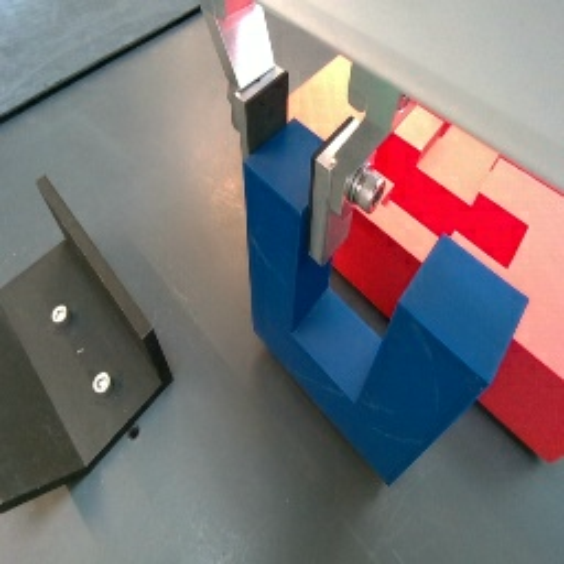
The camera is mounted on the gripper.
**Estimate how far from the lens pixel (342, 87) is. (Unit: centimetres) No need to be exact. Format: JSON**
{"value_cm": 26}

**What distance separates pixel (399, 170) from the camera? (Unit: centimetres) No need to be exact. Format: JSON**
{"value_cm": 25}

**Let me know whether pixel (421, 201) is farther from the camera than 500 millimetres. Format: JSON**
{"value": false}

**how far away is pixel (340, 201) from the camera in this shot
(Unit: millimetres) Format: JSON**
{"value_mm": 119}

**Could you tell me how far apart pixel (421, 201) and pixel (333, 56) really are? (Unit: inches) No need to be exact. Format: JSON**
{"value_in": 8}

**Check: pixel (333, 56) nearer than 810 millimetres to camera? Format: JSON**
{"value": true}

